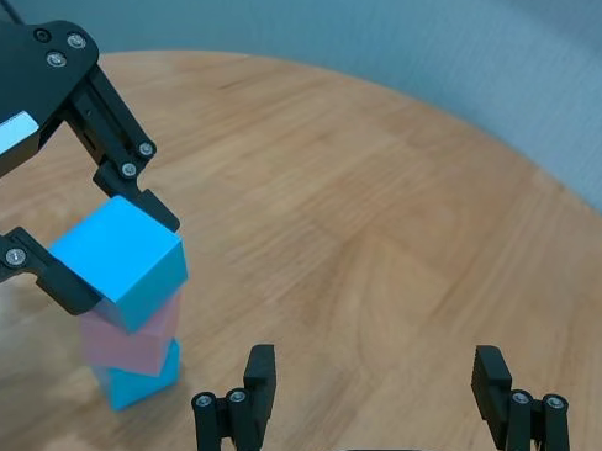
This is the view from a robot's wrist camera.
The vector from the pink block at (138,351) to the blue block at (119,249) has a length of 49 mm.
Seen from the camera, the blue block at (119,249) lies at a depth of 161 mm.
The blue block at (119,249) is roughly 30 mm across.
